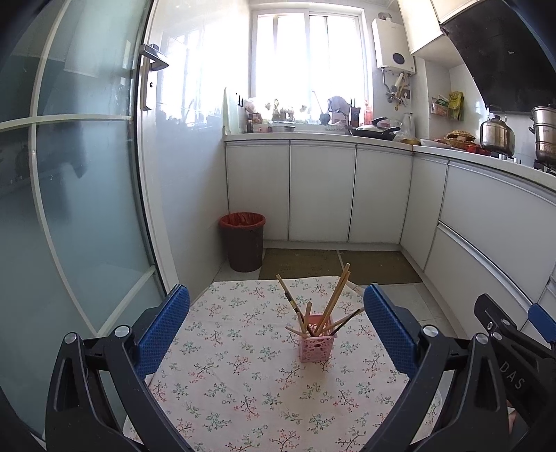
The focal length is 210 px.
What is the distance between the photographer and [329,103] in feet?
4.407

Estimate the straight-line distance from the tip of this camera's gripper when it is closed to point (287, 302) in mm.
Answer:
532

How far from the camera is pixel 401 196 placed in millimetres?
1232

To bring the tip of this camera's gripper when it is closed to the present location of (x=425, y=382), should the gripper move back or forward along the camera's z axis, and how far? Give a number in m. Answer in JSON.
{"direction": "back", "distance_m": 0.091}

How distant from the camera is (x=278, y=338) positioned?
50.2 cm

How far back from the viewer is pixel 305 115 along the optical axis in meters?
1.665

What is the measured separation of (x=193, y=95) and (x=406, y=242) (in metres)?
1.503

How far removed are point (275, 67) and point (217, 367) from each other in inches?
83.29

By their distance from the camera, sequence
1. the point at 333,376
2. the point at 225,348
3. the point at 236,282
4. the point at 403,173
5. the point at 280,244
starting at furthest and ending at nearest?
the point at 280,244 → the point at 403,173 → the point at 236,282 → the point at 225,348 → the point at 333,376

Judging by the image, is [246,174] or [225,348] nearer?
[225,348]

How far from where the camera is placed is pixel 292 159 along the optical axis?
1230 mm

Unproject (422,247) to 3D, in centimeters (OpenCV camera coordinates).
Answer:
(84.6, 11.8, 105.0)

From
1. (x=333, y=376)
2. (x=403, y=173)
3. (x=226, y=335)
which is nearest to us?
(x=333, y=376)

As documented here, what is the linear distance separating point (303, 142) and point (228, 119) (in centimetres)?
48.0

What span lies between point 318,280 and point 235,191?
2.812 ft

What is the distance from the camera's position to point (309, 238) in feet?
4.684

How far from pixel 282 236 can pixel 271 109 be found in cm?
110.3

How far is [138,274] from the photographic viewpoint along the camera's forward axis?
41.8 cm

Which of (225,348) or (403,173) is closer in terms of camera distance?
(225,348)

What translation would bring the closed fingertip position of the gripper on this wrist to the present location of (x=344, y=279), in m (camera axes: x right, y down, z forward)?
(0.141, 0.075, 0.298)

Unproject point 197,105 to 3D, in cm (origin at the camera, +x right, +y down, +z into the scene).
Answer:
(-36.8, -55.5, 81.2)

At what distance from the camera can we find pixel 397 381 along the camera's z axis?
0.336 m

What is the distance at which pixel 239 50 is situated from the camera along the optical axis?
1.230m

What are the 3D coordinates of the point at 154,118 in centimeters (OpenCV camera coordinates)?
(-29.8, -26.4, 40.6)

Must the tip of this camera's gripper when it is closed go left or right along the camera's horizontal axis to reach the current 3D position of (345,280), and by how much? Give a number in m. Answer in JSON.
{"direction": "right", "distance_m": 0.143}

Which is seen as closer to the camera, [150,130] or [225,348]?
[150,130]

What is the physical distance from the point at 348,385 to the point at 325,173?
111.6 centimetres
